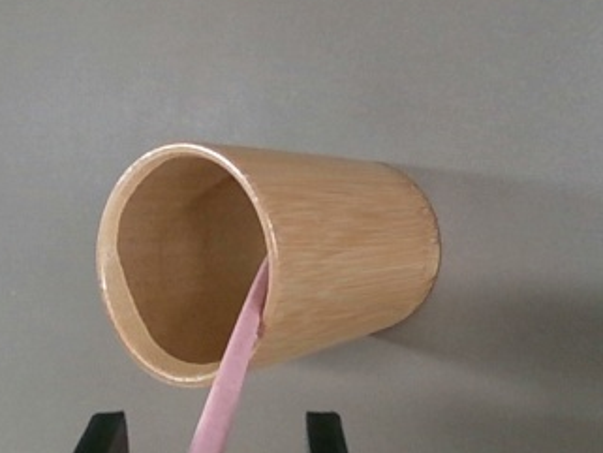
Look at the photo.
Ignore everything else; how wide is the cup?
7.6 cm
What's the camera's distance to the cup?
31.0 cm
